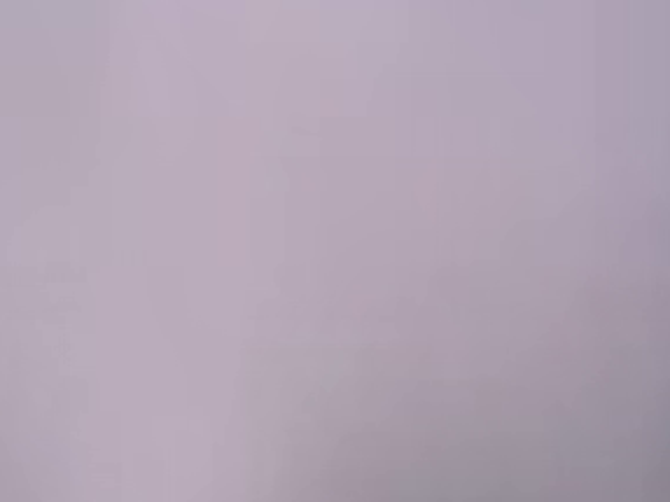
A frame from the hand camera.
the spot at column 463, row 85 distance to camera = 29.3 centimetres.
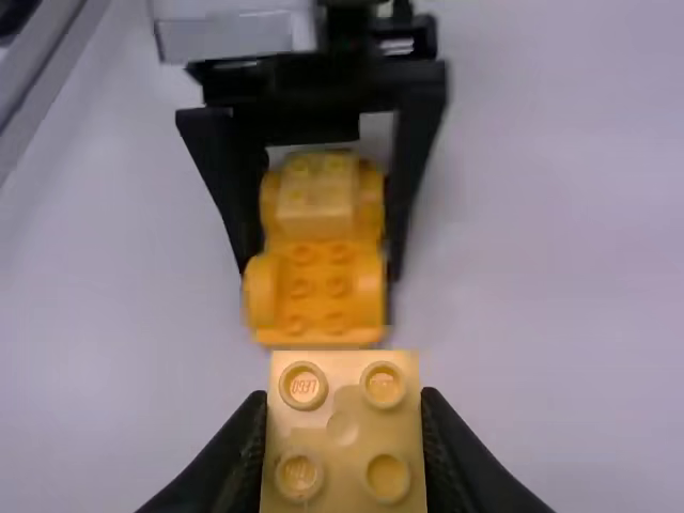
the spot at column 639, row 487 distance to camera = 14.3 centimetres.
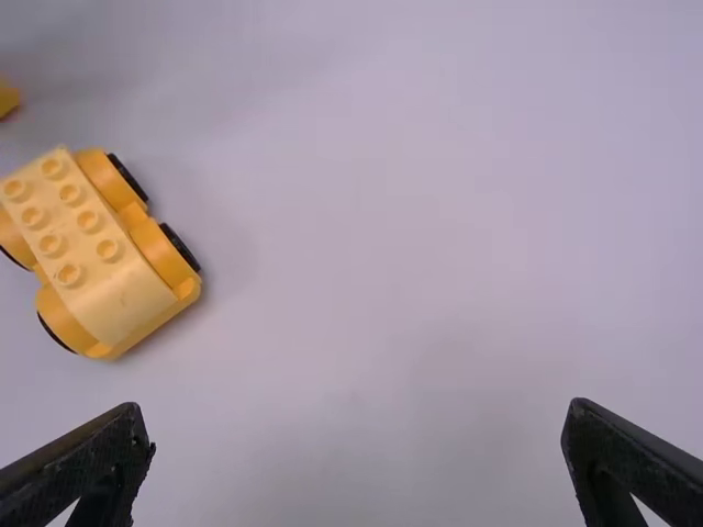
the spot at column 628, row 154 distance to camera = 23.0 centimetres.
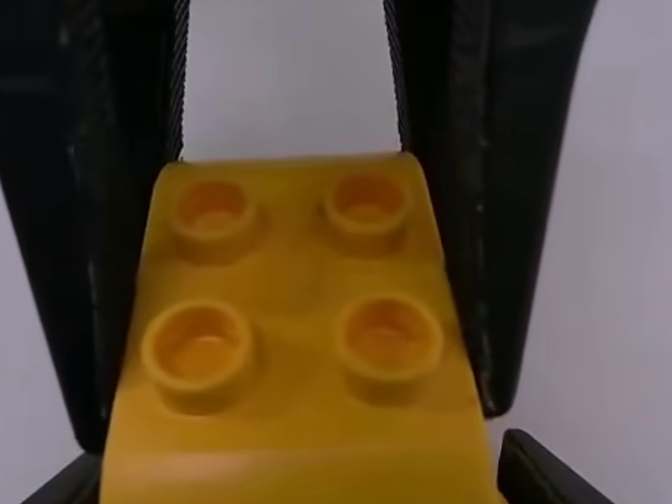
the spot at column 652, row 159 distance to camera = 15.2 centimetres.
